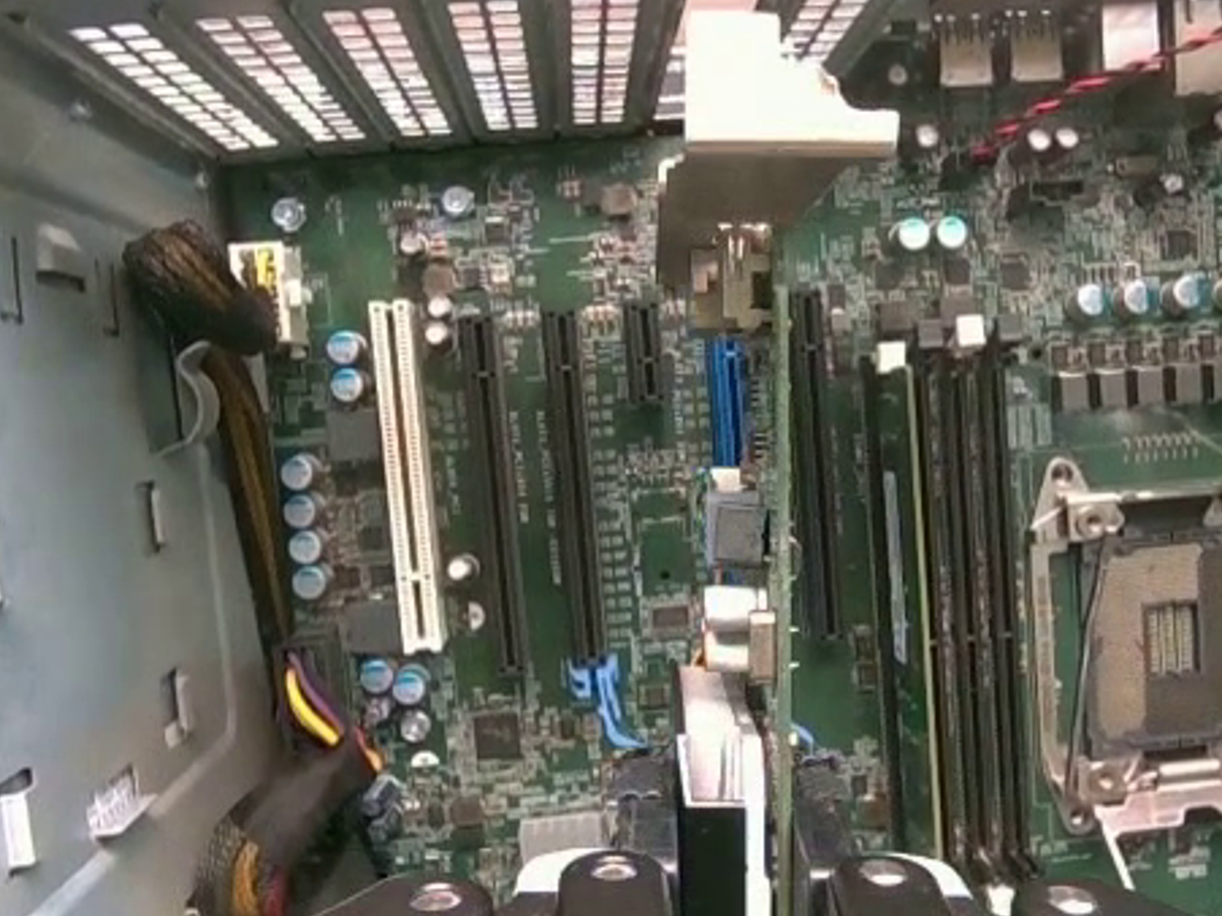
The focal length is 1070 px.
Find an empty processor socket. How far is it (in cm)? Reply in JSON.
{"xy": [1171, 630], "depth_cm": 28.7}
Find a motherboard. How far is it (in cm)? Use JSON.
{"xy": [535, 277], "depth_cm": 27.0}
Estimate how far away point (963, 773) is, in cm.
28.5
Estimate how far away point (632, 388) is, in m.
0.27
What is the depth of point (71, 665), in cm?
17.5
